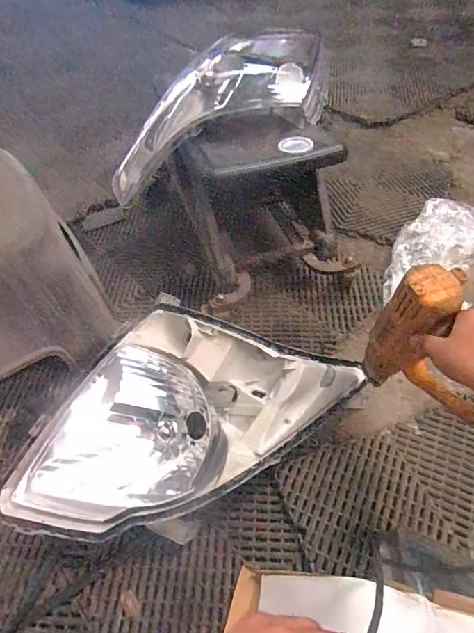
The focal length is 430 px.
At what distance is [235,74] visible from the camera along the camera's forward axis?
0.711 m

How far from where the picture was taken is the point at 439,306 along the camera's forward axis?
1.536 feet

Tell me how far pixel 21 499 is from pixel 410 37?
1.960 meters

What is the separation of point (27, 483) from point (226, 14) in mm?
2234

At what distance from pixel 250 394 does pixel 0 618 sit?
44.2 cm

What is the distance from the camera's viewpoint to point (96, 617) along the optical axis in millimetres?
558

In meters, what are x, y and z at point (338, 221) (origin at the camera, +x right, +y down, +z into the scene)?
(0.241, -0.226, 1.016)

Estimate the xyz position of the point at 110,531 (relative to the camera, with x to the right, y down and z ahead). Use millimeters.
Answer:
(-162, 274, 545)

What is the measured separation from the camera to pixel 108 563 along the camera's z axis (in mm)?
593

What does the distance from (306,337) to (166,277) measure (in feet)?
1.115

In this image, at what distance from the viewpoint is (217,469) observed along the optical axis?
60.5 cm

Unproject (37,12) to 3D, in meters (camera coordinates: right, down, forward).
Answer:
(-0.978, -1.484, 2.086)

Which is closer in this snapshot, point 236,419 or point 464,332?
point 464,332

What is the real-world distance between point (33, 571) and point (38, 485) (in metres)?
0.121

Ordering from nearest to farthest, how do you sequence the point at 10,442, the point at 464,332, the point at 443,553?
the point at 464,332 < the point at 443,553 < the point at 10,442

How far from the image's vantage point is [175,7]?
79.25 inches

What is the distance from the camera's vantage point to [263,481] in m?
0.652

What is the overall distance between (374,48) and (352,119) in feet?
1.829

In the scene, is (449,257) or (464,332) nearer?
(464,332)

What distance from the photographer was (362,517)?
61.0cm

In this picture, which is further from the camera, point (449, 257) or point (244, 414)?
point (449, 257)

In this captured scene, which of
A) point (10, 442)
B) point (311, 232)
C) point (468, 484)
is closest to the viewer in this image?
point (468, 484)

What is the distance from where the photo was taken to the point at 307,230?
2.738ft
